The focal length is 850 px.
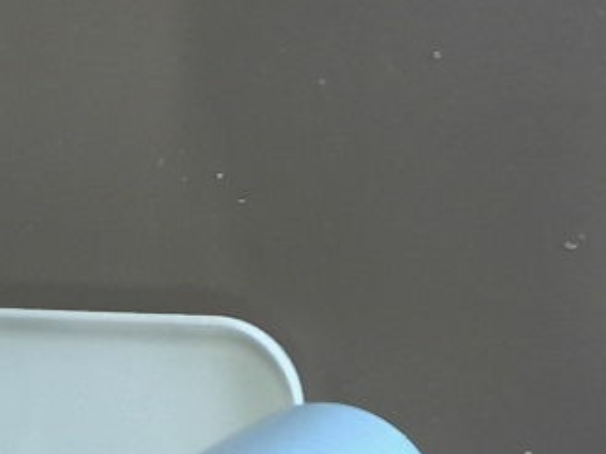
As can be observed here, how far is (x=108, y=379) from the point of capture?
0.350 m

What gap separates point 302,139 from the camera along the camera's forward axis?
1.062 ft

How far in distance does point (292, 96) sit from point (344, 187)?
0.131ft

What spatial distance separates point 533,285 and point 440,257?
35 mm

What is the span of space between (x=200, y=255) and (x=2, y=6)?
13.2 cm

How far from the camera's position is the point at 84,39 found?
348mm

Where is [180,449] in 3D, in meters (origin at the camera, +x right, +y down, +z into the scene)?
(-0.047, 0.085, 0.342)

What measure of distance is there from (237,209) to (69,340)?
87 millimetres

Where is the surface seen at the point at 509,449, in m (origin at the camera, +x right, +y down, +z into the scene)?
(0.074, 0.080, 0.307)

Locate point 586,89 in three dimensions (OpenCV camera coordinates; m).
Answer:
(0.100, -0.049, 0.292)

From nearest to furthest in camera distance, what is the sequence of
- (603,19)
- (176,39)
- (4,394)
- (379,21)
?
(603,19)
(379,21)
(176,39)
(4,394)

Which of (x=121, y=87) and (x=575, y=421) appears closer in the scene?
(x=575, y=421)

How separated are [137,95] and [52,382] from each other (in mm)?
120

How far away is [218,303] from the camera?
1.105 ft

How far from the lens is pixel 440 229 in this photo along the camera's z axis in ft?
1.018

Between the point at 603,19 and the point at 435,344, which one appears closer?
the point at 603,19

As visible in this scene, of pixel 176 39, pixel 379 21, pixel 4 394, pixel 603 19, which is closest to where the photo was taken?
pixel 603 19

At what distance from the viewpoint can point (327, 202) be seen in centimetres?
32.2

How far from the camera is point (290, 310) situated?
32.9 cm

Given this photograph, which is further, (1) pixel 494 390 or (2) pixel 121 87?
(2) pixel 121 87

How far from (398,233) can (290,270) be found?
0.044 metres

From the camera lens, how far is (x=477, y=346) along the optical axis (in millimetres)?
309

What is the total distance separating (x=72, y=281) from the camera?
0.354 meters
